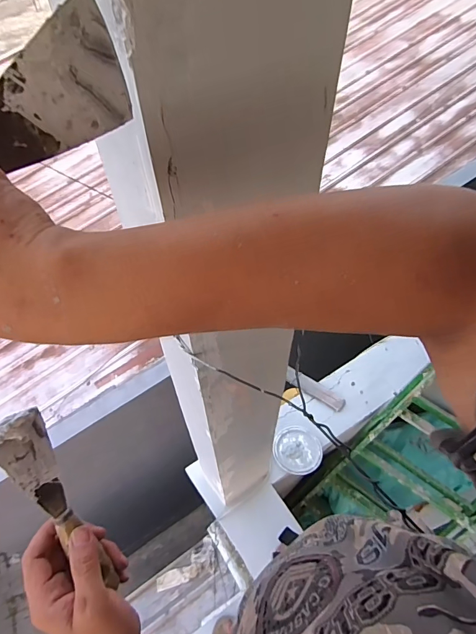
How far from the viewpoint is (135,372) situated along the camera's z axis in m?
2.802

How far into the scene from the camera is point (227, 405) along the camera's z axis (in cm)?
70.9

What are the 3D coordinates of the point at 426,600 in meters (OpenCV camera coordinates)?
(0.111, 0.169, 0.219)

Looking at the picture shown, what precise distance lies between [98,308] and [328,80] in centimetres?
31.5

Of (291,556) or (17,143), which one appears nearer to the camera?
(17,143)

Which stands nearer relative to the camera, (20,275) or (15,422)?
(20,275)

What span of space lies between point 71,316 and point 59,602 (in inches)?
10.29

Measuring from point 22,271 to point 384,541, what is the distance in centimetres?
34.2

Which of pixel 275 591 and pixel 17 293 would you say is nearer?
pixel 17 293

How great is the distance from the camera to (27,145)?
8.64 inches

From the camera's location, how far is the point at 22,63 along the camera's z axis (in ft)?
0.646

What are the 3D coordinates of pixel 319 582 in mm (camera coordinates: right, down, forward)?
(70, 228, 314)

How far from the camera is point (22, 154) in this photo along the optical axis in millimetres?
220

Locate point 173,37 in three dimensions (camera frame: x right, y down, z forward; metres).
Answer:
(-0.042, -0.179, 0.255)

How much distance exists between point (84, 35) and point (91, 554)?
35.6cm

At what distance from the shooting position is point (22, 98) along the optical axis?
0.671 ft

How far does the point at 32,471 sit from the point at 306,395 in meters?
1.317

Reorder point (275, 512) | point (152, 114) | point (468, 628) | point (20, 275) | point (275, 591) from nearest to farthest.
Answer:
point (20, 275) < point (468, 628) < point (152, 114) < point (275, 591) < point (275, 512)

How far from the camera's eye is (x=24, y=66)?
19.9 cm

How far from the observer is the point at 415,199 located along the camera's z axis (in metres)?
0.176

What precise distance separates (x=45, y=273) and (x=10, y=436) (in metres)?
0.195

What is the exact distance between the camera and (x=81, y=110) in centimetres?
23.2

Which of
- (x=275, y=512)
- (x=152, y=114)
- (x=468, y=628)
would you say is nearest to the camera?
(x=468, y=628)
